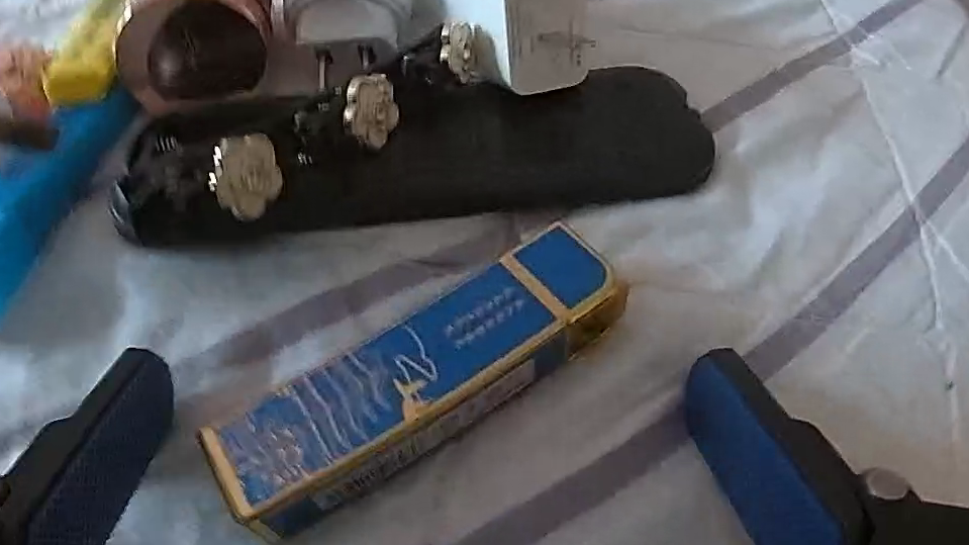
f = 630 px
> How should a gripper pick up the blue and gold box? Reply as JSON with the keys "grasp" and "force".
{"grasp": "close the jaws across its narrow width, near the middle", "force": "gentle, so the box isn't crushed"}
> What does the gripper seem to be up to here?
Probably picking up a small box
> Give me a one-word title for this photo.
Reaching
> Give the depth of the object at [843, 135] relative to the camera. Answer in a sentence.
The range from the camera to the object at [843, 135] is 14.5 cm.
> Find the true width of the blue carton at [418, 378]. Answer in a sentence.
The estimated width of the blue carton at [418, 378] is 2.2 cm.
